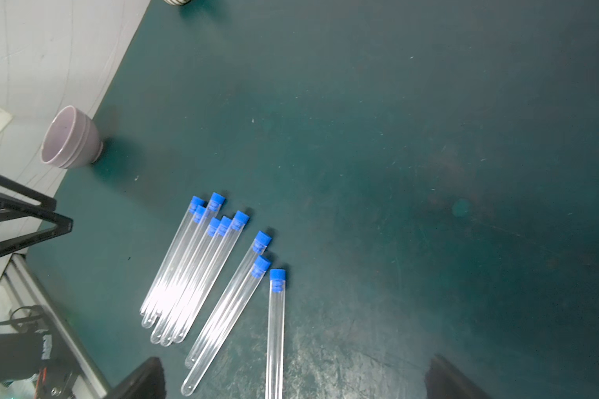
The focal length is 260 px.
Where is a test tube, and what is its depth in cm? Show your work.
Pixel: (252, 278)
Endpoints: (183, 395), (264, 258)
Size in pixels = sqrt((264 - 183)^2 + (395 - 258)^2) = 159 px
True size ≈ 16.6 cm
Depth = focal length * true size / size in pixels = 260 * 16.6 / 159 = 27.1 cm
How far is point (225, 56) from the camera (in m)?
0.433
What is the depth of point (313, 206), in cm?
28.0
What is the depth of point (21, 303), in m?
0.504
